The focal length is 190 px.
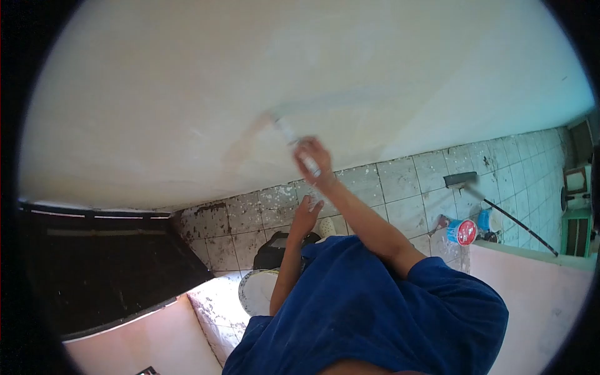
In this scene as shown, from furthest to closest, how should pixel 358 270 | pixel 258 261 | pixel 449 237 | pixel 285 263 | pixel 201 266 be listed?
pixel 201 266 → pixel 449 237 → pixel 258 261 → pixel 285 263 → pixel 358 270

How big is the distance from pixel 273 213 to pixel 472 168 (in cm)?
175.7

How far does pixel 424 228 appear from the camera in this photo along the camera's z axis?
1.265m

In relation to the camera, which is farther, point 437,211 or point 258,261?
point 437,211

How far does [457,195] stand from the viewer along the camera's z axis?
1238mm

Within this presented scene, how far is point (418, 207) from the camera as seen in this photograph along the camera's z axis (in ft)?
4.217

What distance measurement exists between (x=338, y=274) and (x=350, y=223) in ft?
0.378

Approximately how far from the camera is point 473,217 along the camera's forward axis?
1.186m

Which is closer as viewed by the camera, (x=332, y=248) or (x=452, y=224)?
(x=332, y=248)

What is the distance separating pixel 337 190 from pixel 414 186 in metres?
1.142

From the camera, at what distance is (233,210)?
145.0 centimetres

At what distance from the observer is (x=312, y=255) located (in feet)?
1.622

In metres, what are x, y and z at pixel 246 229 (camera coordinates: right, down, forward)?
(-0.524, 0.343, 1.426)

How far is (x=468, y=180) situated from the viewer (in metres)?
1.247

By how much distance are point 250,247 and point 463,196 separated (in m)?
1.799

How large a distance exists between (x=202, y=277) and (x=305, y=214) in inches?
59.84

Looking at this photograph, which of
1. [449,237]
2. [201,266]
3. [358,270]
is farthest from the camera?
[201,266]

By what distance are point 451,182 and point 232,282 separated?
1.985 m

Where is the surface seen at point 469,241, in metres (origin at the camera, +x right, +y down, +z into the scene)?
(1.132, 0.405, 1.009)

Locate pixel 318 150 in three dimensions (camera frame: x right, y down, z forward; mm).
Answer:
(10, -70, 379)

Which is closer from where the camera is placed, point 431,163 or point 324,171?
point 324,171

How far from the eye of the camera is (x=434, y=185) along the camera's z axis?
4.159ft

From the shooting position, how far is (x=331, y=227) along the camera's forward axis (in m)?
1.293
